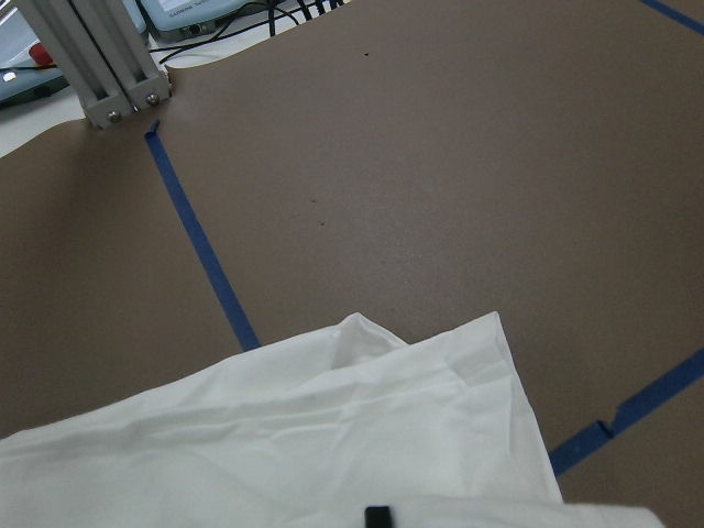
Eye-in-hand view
1. Measure how far the surface at [321, 294] and the surface at [208, 150] are from each other. [inches]
around 6.4 inches
2. Compute the depth of the surface at [91, 487] in camera coordinates. [inches]
around 9.9 inches
3. Tell me how far into the scene the surface at [321, 294] sits, measured from the camera. [inches]
around 11.7 inches
4. depth from camera for the surface at [387, 392]
[inches]
around 10.1 inches
5. For the surface at [527, 466] and the surface at [323, 326], whose distance to the camera is larger?
the surface at [323, 326]
